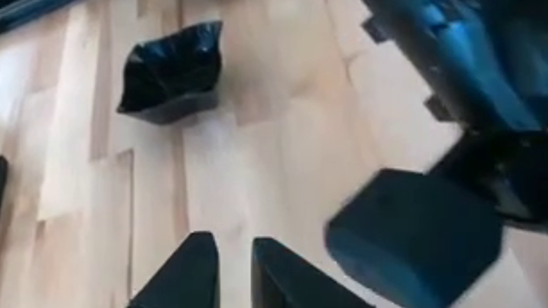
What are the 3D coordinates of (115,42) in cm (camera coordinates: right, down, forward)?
(-16.1, -11.3, 57.0)

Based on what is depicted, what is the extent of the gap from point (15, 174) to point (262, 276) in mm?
458

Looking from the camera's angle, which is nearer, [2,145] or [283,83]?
[283,83]

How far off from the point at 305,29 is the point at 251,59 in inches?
1.97

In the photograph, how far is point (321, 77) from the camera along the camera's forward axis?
44.3 cm

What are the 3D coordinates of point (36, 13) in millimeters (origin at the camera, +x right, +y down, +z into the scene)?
(-283, -168, 659)

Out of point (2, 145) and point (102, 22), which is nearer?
point (2, 145)

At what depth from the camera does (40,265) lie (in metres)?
0.410

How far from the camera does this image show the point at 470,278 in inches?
7.47

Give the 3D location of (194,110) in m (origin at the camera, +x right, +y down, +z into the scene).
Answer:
(-0.064, -0.035, 0.456)

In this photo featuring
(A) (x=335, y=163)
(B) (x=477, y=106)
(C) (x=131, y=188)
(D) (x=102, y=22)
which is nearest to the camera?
(B) (x=477, y=106)

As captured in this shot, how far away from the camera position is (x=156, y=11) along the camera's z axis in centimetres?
57.9

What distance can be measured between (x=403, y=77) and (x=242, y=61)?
5.32 inches

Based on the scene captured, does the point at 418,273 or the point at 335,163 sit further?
the point at 335,163

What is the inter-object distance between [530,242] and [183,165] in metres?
0.230

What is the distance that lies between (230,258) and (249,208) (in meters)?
0.038

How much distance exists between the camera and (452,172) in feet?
0.705

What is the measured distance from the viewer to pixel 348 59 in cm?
44.6

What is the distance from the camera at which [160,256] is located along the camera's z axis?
38.3cm

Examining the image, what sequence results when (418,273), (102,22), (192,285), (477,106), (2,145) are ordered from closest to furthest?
1. (192,285)
2. (418,273)
3. (477,106)
4. (2,145)
5. (102,22)

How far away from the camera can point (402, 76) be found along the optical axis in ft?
1.375

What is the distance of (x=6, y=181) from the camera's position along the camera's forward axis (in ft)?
1.595

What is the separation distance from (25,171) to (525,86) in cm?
41.8
